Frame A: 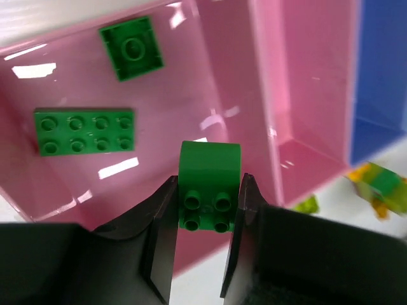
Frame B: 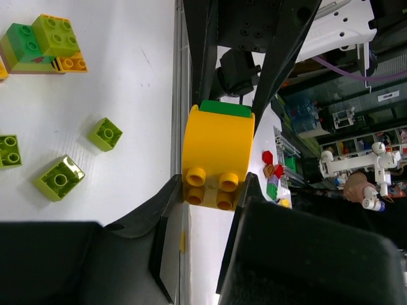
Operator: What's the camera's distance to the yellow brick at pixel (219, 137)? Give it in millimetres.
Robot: 119 mm
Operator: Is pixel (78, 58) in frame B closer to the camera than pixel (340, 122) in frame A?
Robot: no
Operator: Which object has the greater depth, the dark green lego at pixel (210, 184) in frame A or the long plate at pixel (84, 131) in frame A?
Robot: the long plate
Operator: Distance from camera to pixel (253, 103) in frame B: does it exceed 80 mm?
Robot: yes
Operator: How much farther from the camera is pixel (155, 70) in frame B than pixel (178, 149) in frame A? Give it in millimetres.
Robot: 247 mm
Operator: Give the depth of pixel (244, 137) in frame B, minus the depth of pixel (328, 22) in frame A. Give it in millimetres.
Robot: -54 mm
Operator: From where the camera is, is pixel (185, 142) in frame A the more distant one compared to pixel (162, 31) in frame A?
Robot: no
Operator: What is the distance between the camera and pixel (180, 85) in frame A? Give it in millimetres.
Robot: 197 mm
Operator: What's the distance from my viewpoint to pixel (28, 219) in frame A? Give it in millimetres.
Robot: 124 mm
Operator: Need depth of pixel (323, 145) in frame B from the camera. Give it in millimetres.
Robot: 5283 mm
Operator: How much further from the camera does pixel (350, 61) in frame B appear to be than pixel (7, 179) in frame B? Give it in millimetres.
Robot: 3500 mm
